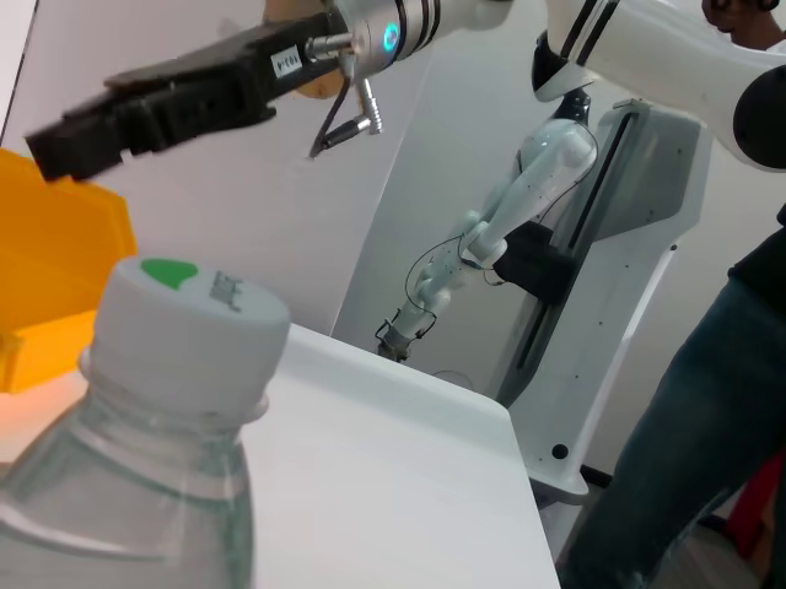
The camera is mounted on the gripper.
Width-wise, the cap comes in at 3.1 cm.
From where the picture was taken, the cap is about 11.9 cm away.
